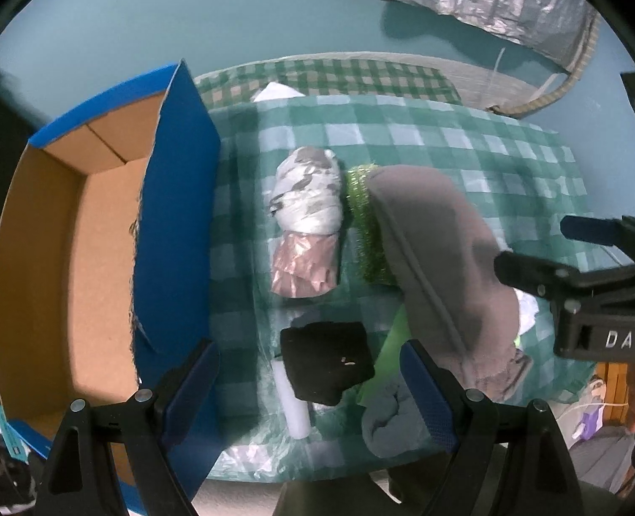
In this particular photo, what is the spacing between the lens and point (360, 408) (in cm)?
19.0

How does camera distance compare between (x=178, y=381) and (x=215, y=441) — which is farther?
(x=215, y=441)

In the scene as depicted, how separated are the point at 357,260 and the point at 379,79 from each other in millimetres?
758

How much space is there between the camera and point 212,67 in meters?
0.596

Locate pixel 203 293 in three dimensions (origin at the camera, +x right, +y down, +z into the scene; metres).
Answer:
(-0.090, 0.028, 0.190)

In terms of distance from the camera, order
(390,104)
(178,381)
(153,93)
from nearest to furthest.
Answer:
(178,381), (153,93), (390,104)

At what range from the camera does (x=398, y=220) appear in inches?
7.16

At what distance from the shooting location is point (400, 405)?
15.4cm

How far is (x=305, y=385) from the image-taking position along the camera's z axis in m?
0.159

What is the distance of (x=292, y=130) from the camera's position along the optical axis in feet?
0.795

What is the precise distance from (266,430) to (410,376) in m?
0.154

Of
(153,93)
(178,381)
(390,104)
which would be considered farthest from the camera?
(390,104)

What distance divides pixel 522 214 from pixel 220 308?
344mm

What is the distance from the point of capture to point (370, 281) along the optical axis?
0.207 m

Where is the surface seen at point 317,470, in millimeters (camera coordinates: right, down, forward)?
(2, 189, 173)

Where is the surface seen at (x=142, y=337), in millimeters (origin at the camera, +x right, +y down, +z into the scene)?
(-82, 36, 96)

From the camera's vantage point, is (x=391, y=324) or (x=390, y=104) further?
(x=390, y=104)

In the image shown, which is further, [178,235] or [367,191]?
[367,191]

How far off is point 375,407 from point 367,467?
0.078 m

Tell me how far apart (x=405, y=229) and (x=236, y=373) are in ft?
0.575

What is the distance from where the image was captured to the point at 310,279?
186 millimetres

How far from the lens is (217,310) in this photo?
0.665 ft

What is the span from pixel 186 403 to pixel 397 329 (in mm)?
176
